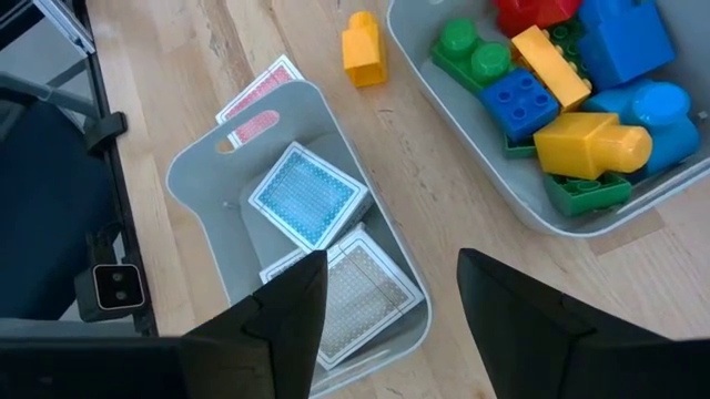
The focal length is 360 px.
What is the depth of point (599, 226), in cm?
18.8
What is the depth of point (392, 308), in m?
0.24
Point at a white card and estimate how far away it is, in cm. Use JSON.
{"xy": [361, 290], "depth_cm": 24.2}
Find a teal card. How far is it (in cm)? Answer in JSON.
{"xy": [308, 197], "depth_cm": 28.3}
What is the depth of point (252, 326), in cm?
6.1
